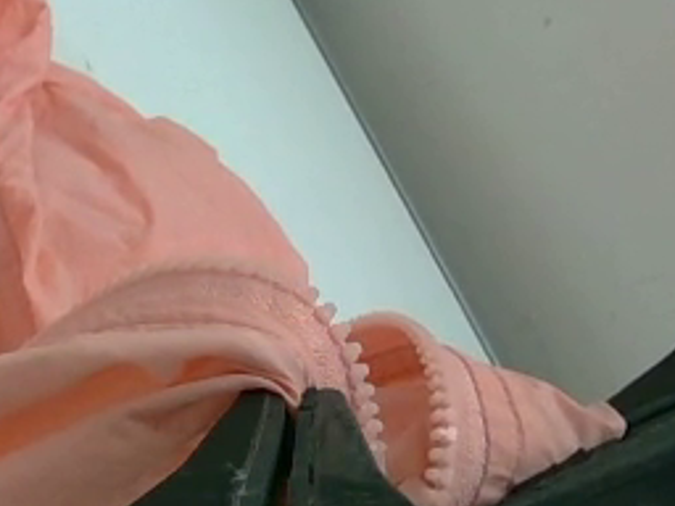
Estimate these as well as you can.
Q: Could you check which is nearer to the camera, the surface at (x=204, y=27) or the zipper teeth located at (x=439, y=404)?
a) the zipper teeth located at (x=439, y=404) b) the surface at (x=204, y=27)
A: a) the zipper teeth located at (x=439, y=404)
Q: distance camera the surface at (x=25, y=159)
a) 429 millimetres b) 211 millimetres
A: a) 429 millimetres
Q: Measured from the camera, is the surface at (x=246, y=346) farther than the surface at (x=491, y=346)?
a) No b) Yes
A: a) No
